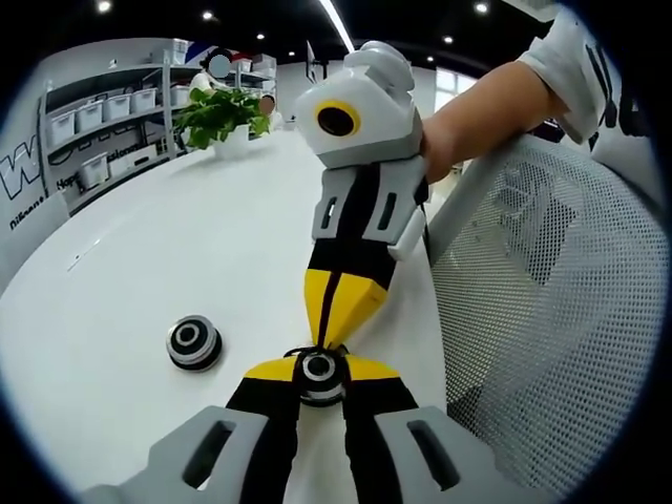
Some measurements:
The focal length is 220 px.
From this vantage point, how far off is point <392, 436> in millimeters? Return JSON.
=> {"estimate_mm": 46}
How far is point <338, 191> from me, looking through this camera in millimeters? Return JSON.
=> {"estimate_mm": 153}
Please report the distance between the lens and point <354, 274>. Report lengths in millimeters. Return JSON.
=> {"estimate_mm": 123}
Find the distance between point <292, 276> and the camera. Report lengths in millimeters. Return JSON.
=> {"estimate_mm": 211}
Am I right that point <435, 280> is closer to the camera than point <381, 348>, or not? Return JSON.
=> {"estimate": false}
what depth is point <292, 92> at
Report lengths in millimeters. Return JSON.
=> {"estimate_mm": 4293}
